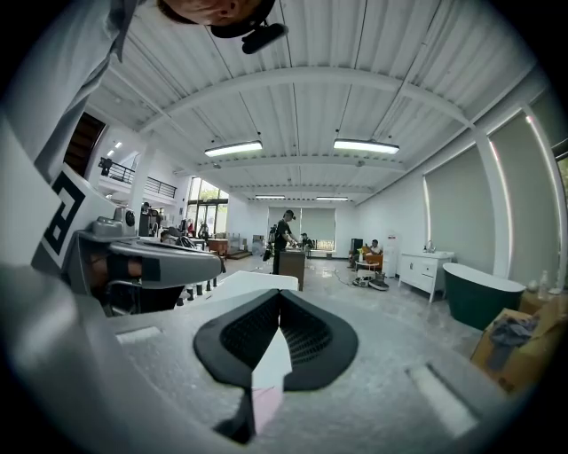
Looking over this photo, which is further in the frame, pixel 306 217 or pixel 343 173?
pixel 306 217

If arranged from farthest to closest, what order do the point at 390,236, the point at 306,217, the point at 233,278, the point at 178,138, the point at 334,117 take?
the point at 306,217 → the point at 390,236 → the point at 178,138 → the point at 334,117 → the point at 233,278

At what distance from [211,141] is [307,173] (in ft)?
7.989

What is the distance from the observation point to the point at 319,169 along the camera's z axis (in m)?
3.215

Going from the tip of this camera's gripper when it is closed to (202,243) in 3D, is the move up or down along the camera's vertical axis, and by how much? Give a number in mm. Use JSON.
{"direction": "down", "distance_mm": 411}

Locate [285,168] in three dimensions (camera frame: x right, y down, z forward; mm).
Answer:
(101, -1471, 3267)

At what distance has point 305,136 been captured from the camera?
6.787 ft

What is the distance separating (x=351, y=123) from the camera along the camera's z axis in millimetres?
1615

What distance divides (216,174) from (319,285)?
158.32 inches

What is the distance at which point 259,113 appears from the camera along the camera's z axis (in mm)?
1603

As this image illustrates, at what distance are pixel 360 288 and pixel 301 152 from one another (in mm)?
2988

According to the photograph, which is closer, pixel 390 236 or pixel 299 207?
pixel 390 236

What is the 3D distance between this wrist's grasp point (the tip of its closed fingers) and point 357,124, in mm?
2481

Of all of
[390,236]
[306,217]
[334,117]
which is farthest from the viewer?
[306,217]

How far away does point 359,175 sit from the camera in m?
3.207

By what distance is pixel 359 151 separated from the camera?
2.247 m

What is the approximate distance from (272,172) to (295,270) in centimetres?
262.0

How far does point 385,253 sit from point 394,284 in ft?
3.079

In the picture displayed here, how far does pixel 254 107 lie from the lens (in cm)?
148.9

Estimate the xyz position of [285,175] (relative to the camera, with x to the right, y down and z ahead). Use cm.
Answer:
(11.3, -144.0, 368.5)

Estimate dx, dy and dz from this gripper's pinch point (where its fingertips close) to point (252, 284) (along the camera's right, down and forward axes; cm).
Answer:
(-26.5, 50.1, 108.5)

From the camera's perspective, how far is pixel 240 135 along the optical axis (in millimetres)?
2067

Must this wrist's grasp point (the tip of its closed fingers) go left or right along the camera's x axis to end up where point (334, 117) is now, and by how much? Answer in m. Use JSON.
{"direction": "right", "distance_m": 0.772}

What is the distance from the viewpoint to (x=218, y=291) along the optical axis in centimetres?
96.0

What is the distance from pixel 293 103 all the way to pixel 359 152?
1668 mm

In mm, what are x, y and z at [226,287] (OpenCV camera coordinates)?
(-465, 531, 1038)

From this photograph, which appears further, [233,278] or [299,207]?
[299,207]
